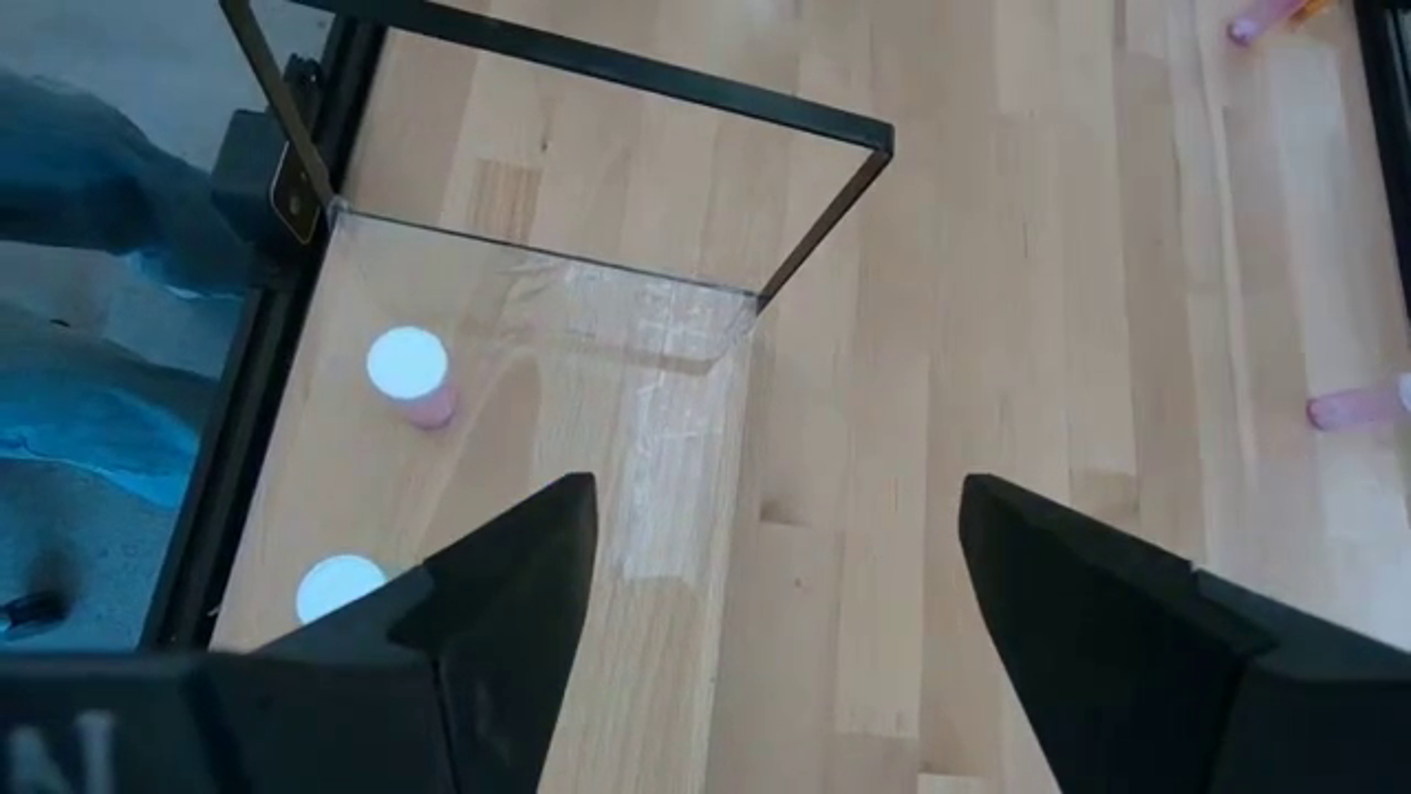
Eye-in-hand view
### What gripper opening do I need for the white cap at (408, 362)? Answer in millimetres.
Approximately 26 millimetres.

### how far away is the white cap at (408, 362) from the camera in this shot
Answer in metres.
Approximately 0.248 metres.

